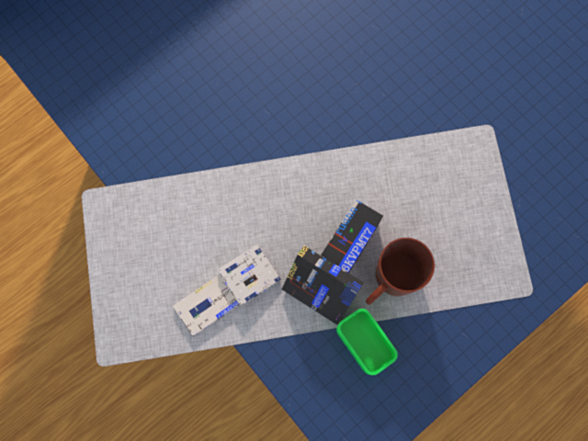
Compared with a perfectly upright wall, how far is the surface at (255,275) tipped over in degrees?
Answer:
Roughly 79 degrees
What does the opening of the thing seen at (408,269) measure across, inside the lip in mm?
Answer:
Roughly 70 mm
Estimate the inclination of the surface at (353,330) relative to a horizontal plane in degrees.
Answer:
Roughly 0 degrees
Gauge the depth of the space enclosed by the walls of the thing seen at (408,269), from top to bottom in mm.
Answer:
Roughly 96 mm
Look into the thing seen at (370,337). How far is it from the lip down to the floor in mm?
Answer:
Roughly 33 mm
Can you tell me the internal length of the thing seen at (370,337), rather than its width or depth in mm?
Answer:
Roughly 80 mm
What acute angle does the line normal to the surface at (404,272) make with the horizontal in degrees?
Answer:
Roughly 90 degrees
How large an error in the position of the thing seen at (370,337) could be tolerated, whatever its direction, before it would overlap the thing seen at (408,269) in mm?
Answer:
Roughly 8 mm
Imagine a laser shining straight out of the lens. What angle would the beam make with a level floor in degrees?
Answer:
Roughly 77 degrees
